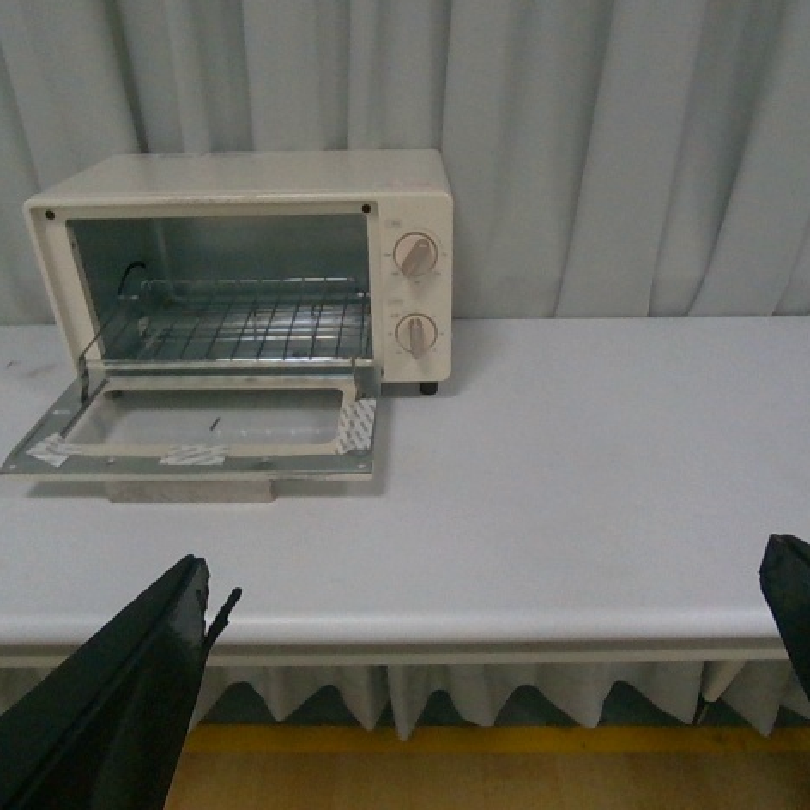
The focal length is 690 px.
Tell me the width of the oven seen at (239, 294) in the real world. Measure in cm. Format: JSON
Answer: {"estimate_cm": 34.8}
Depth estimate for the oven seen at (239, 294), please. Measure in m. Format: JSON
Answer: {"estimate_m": 0.757}
